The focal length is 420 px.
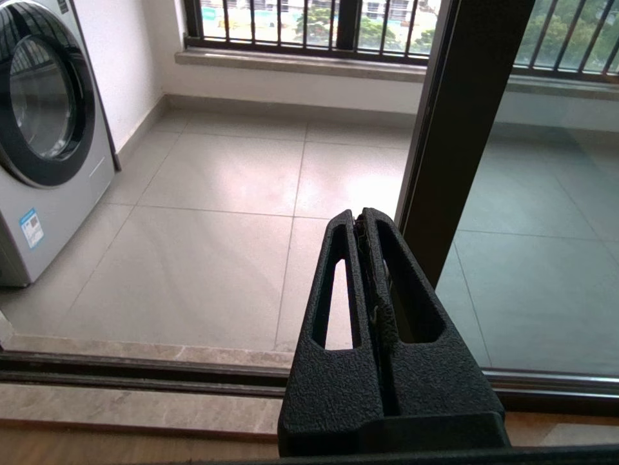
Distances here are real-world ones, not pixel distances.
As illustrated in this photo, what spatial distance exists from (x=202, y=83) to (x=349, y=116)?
0.785 m

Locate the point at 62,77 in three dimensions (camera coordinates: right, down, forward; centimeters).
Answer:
(-74.8, -46.7, 126.6)

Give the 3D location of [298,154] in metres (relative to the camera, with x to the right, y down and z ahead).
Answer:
(-0.056, -0.376, 1.985)

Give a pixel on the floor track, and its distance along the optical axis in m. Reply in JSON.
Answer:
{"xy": [128, 371], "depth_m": 1.047}

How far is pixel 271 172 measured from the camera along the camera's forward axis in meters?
1.854

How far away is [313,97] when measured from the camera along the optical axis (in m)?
2.157

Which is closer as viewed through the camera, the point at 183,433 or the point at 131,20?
the point at 183,433

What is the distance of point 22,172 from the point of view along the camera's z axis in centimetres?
111.6

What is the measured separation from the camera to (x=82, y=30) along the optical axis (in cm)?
140.3

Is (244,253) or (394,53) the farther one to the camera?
(394,53)

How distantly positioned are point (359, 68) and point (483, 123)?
1710 mm

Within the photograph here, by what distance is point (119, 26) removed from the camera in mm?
1641

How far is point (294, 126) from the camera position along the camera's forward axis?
2.148m

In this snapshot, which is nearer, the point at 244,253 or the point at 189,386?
the point at 189,386

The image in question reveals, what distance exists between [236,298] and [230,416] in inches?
15.76

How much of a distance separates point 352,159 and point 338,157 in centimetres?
7.0

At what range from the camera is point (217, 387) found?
1.041 m

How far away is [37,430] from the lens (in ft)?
3.119
